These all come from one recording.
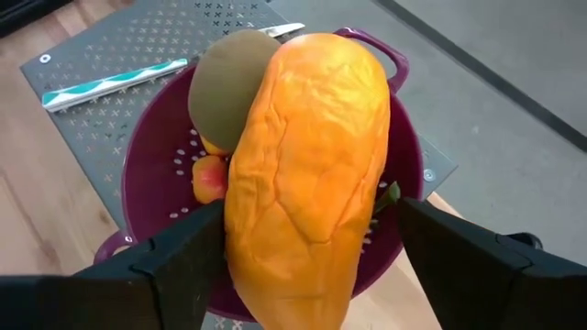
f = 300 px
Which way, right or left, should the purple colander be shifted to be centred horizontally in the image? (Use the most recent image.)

right

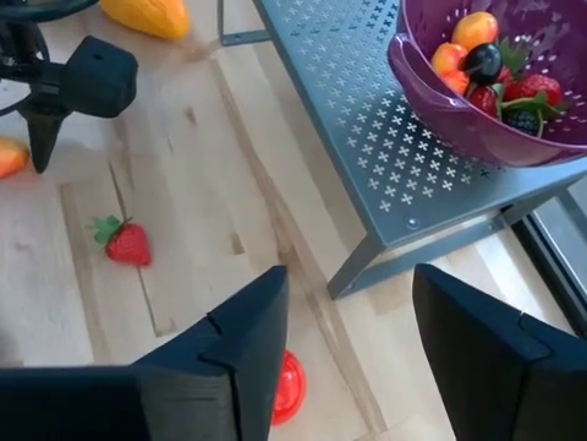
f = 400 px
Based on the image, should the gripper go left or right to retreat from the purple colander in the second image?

left

